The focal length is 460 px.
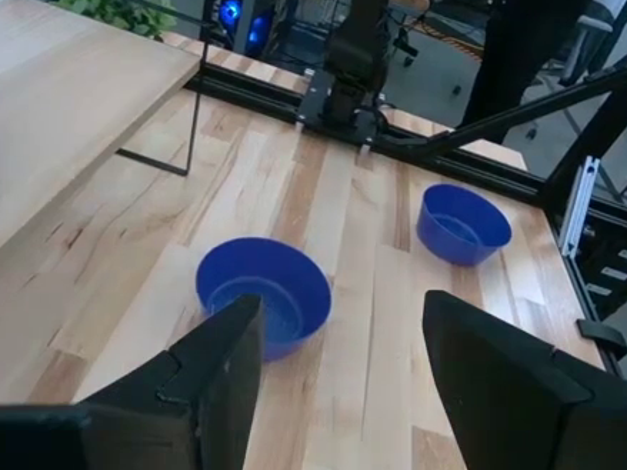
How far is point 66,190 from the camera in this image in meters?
0.283

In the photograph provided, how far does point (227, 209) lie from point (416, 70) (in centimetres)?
359.9

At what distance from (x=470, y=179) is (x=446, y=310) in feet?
2.348

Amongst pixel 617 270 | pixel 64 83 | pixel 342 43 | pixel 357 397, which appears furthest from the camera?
pixel 617 270

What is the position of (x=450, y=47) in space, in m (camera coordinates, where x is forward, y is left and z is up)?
(4.537, -1.342, 1.835)

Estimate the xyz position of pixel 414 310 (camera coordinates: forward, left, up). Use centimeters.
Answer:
(50.9, -11.1, -8.3)

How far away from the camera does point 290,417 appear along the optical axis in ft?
1.226

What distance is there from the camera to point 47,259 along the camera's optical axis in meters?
0.419

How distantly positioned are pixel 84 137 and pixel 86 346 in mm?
166

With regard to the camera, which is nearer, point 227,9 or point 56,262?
point 56,262

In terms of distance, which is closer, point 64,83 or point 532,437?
point 532,437

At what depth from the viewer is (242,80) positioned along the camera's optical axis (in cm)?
76.8

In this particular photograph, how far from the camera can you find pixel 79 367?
35.3cm

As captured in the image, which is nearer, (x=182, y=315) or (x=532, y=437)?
(x=532, y=437)

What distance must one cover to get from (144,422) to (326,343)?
40.6 cm

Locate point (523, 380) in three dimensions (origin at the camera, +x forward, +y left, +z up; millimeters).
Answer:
(68, -31, -21)

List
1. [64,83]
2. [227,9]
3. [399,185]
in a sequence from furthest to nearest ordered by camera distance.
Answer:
[227,9] → [399,185] → [64,83]

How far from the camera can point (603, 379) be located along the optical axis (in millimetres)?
66

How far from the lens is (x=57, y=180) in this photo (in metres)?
0.281

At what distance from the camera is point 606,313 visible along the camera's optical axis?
0.871 m

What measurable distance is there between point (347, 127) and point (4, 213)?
1.803ft

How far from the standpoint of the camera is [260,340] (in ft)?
0.320

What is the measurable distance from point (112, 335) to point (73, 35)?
0.926 feet
